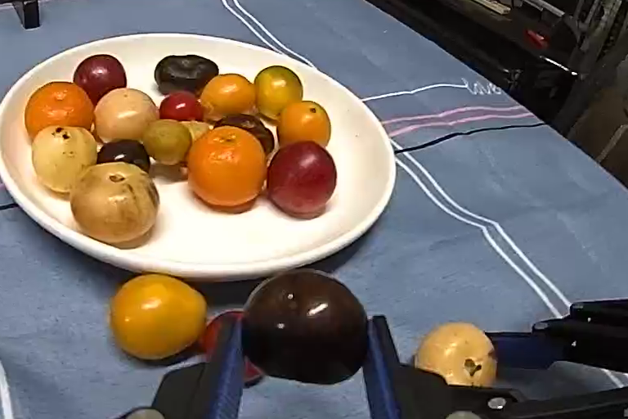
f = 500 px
Q1. If the hand sits mid-frame, which side of it, left or right, has less room to spare because of the white plate at pixel column 195, row 240?
A1. left

Q2. Pushing it away from the image centre, which direction does the white plate at pixel column 195, row 240 go: left or right?
A2. left

